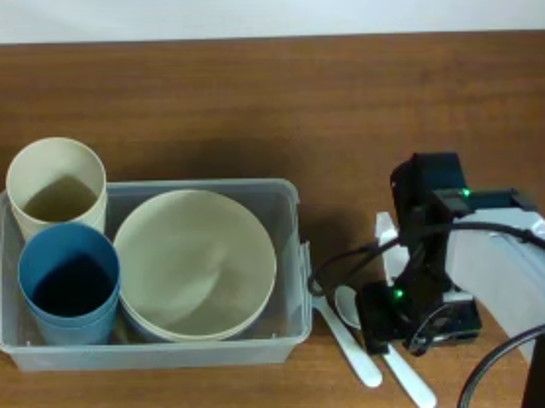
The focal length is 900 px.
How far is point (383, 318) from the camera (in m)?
0.85
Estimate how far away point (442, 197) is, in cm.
69.5
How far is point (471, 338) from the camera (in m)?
0.86
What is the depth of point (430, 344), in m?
0.85
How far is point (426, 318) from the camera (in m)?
0.81
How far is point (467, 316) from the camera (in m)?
0.85
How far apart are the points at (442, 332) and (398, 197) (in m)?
0.14
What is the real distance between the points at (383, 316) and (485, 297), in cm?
21.3
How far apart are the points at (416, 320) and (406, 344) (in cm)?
4.0
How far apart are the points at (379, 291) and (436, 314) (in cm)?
7.4
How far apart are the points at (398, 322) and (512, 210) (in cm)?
20.5
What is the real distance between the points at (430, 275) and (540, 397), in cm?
25.5
